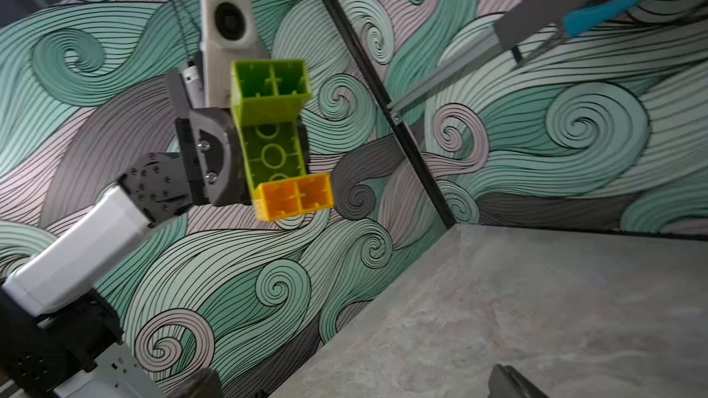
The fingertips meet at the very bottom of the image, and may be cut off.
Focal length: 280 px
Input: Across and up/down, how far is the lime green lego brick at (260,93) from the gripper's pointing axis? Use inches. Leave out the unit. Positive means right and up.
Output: [-1.5, 3.2]
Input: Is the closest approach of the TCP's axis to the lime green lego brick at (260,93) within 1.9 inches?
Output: no
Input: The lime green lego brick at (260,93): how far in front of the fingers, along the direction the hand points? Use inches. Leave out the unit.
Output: 2.7
